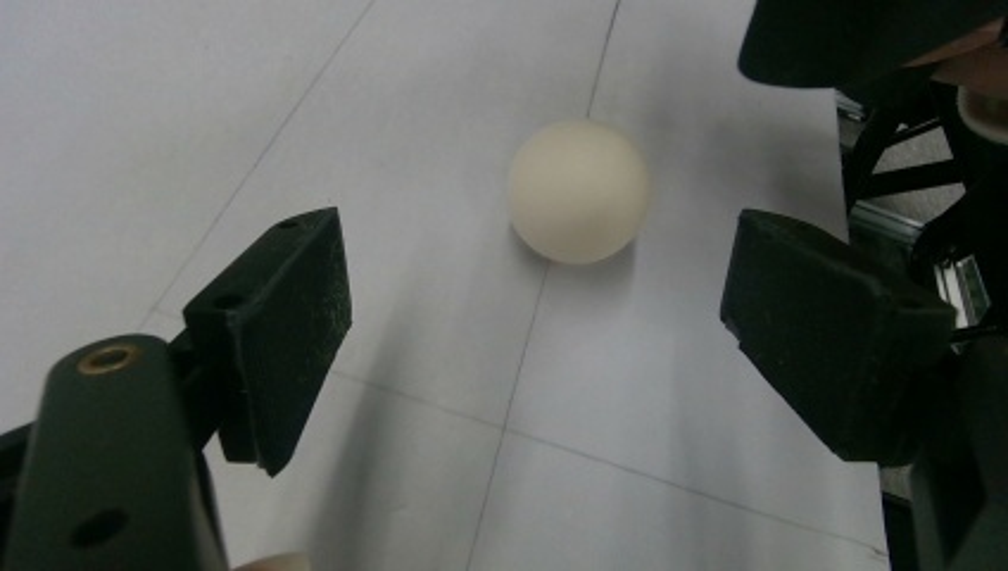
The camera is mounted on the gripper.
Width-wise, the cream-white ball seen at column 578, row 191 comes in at 1.5 in.
